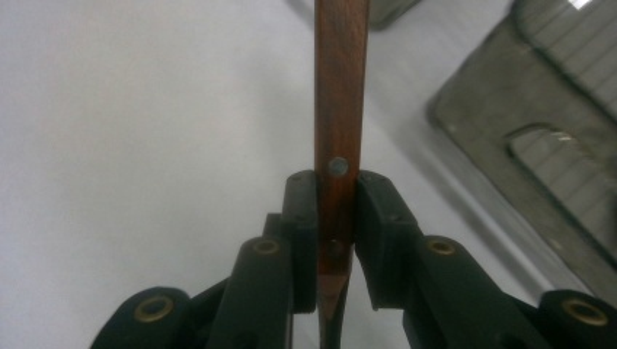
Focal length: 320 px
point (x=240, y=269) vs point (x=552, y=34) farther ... Point (x=552, y=34)
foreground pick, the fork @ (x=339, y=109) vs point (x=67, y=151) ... The fork @ (x=339, y=109)
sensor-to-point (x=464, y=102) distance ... 13.1 centimeters
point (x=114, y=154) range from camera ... 16.7 centimeters
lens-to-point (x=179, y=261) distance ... 16.0 centimeters
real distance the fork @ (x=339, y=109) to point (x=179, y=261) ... 12.4 centimeters
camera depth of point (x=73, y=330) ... 15.7 centimeters
